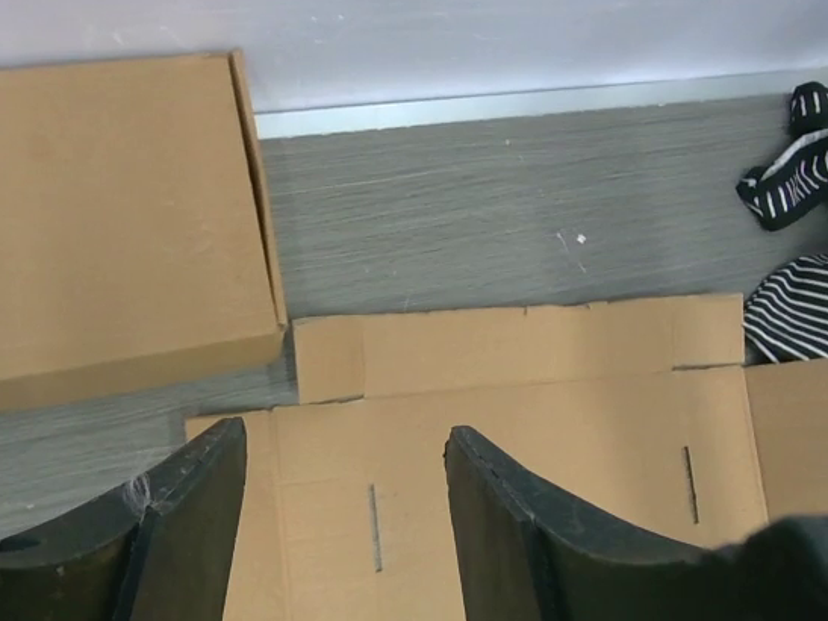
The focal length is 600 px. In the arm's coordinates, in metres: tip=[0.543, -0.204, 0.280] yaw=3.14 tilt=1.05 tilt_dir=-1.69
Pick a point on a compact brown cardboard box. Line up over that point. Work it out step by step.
Compact brown cardboard box: pixel (70, 235)
Where the gripper would land: (266, 440)
Gap right in the image ≈ -0.119 m
Gap up in the image ≈ 0.114 m
Image right, in the arm's axes = (cos(yaw), sin(yaw)) = (cos(3.14), sin(3.14)) = (-1.000, 0.002)
Image up, in the arm's axes = (-sin(yaw), cos(yaw)) = (-0.002, -1.000)
Move = gap right · image right + gap up · image up = -0.119 · (-1.000, 0.002) + 0.114 · (-0.002, -1.000) = (0.119, -0.114) m
Target = tip + move = (0.543, -0.204) + (0.119, -0.114) = (0.662, -0.318) m
Length of the move = √(0.119² + (-0.114)²) = 0.165 m
Lined up before the move (within 0.02 m)? 0.165 ≥ 0.02, so no
